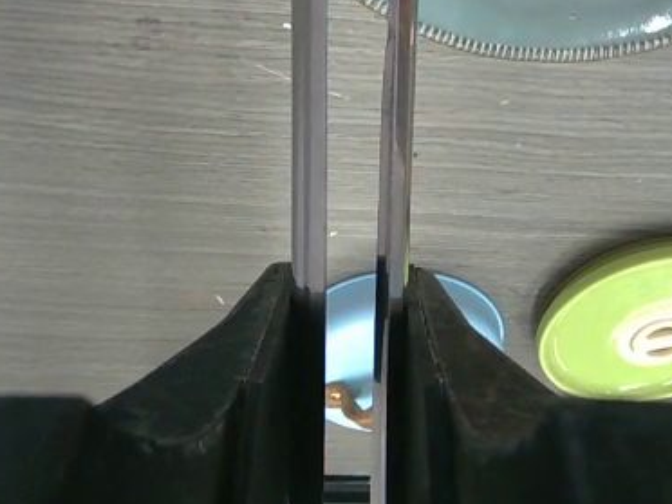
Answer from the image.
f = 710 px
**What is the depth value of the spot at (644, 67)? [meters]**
0.255 meters

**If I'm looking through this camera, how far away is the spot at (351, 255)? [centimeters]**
32.4 centimeters

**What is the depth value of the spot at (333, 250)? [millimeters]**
321 millimeters

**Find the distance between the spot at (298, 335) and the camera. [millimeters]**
112 millimeters

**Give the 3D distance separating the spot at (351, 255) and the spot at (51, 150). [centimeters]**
13.4 centimeters

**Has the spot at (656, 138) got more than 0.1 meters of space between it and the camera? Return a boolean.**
true

